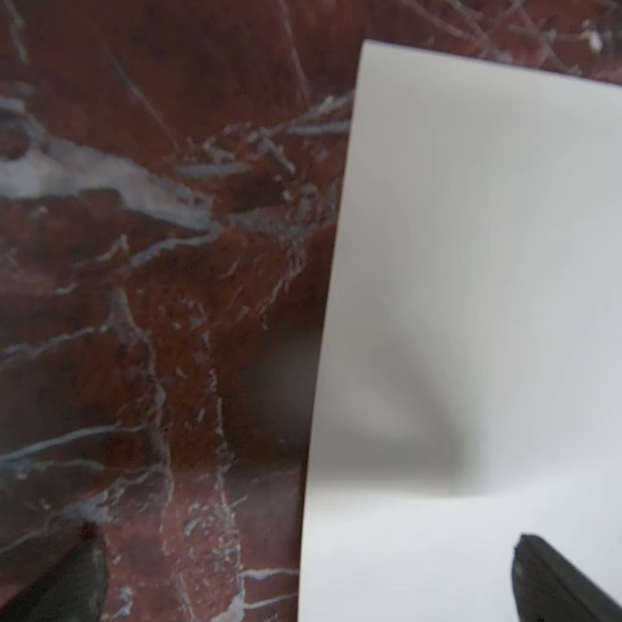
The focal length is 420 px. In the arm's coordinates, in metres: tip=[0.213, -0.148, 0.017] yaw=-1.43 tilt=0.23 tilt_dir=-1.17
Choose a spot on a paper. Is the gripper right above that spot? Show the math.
Paper: at (617, 341)
Where the gripper would land: (297, 519)
Offset right in the image ≈ 0.079 m
Offset up in the image ≈ 0.038 m
Image right, in the arm's axes = (cos(yaw), sin(yaw)) = (cos(-1.43), sin(-1.43)) = (0.140, -0.990)
Image up, in the arm's axes = (-sin(yaw), cos(yaw)) = (0.990, 0.140)
Move = offset right × image right + offset up × image up = 0.079 × (0.140, -0.990) + 0.038 × (0.990, 0.140) = (0.049, -0.073) m
Goal = tip + move = (0.213, -0.148) + (0.049, -0.073) = (0.262, -0.221) m
Length of the move = √(0.049² + (-0.073)²) = 0.088 m
Lined up (within 0.02 m)? 0.088 ≥ 0.02, so no
